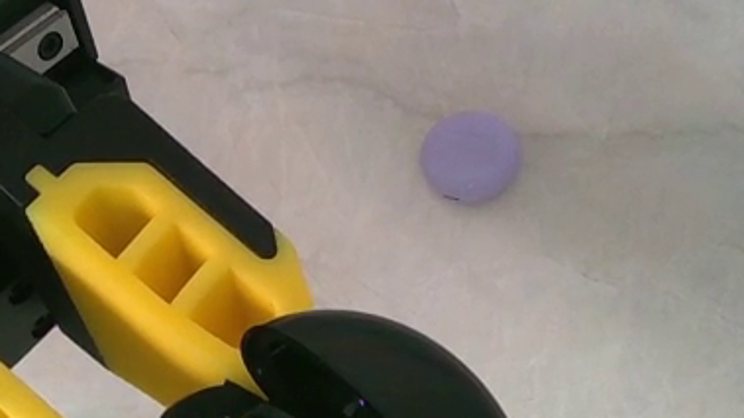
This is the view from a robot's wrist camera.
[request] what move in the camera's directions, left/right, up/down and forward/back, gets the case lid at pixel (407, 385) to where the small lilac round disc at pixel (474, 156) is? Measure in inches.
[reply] right: 3.1; up: 1.5; forward: 11.5
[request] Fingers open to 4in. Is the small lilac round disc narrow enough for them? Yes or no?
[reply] Yes
